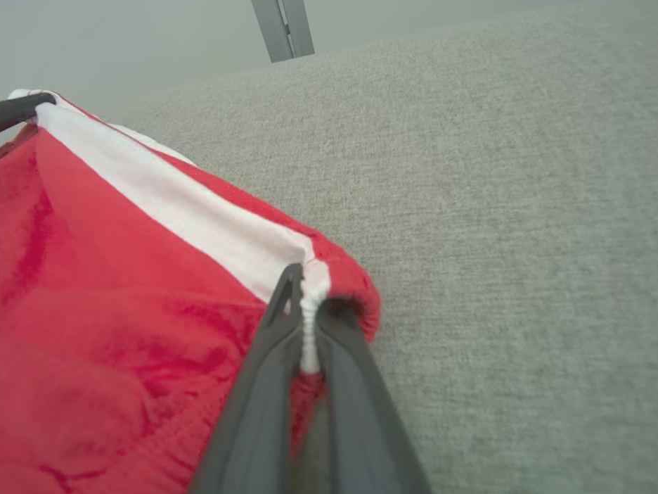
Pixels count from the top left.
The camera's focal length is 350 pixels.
Give an estimate of the distance between the point at 352,129 and the point at 289,89. Use mm. Answer: about 79 mm
what is distance of the point at 289,89 to the camera
Use mm. Answer: about 224 mm
How far is the point at 391,130 from me, looking through this camera, in mm? Answer: about 164 mm
How far does the camera sit from the point at 352,129, in mm? Answer: about 171 mm
how far apart the point at 446,156 and the point at 438,267
Use mm. Answer: about 56 mm
Is it the case that the point at 223,179 lies farther from the camera than the point at 438,267? Answer: yes
How far does the point at 137,176 lie from the point of view of this shot, in mm? Answer: about 156 mm
Please tell me the depth of the point at 446,156 as seen from the camera. Use mm. Answer: about 145 mm
